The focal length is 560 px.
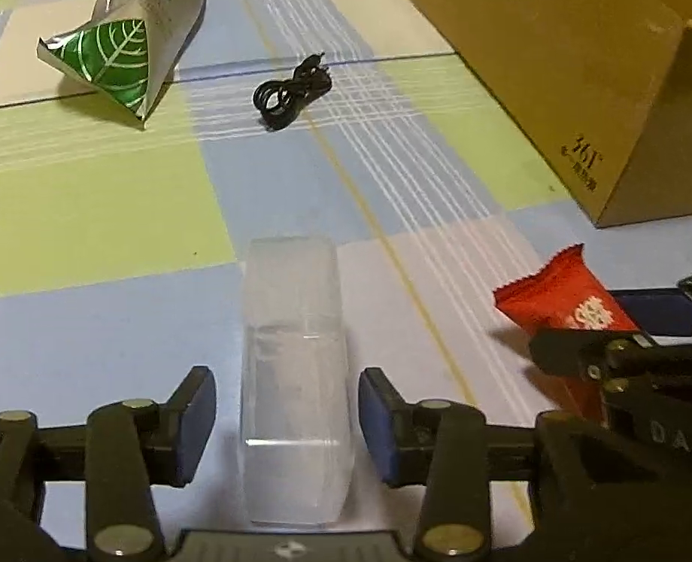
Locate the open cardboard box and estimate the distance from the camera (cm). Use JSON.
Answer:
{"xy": [602, 65], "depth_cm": 26.1}

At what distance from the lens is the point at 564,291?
21.1 cm

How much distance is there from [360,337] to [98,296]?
11.3 cm

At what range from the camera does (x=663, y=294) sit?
0.192m

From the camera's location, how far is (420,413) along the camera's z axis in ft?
0.358

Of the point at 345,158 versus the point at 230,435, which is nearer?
the point at 230,435

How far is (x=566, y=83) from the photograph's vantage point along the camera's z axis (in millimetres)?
296

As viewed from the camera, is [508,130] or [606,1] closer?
[606,1]

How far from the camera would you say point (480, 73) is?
15.26 inches

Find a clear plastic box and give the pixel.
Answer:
[295, 378]

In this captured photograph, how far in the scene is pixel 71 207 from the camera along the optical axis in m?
0.258

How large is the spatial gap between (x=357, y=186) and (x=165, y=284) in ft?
0.376

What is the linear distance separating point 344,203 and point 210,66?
0.161 metres

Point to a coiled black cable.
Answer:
[289, 95]

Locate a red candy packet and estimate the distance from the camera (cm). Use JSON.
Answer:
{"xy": [563, 310], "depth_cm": 20.7}

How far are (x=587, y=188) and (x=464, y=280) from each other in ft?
0.340

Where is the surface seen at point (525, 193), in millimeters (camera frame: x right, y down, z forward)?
(104, -49, 310)

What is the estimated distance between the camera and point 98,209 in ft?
0.849

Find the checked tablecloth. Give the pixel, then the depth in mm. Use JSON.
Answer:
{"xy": [59, 230], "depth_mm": 246}

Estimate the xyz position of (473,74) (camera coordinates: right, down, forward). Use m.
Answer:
(0.099, -0.154, 0.398)

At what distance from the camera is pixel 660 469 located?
2.99 inches

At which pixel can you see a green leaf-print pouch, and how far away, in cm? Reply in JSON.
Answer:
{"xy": [119, 54], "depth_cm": 30.4}

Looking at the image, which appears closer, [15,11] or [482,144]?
[482,144]
